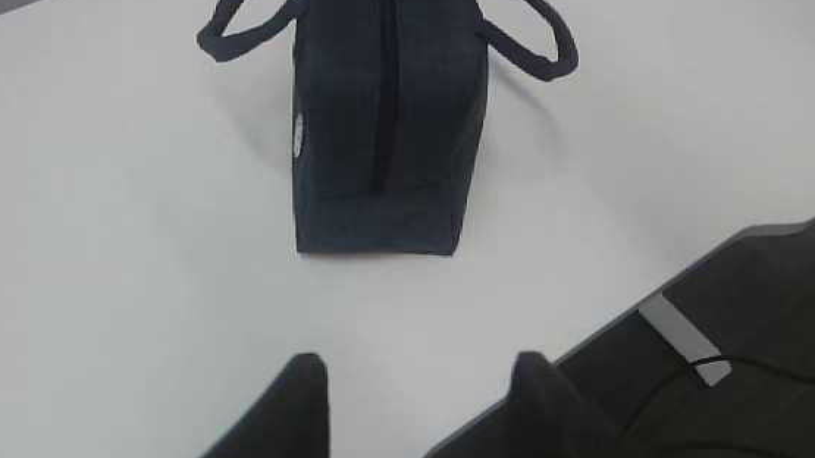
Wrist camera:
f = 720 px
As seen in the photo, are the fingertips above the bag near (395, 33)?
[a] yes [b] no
[b] no
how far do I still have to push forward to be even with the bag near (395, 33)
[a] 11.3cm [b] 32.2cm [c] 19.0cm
[b] 32.2cm
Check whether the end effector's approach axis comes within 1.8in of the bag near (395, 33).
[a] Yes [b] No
[a] Yes
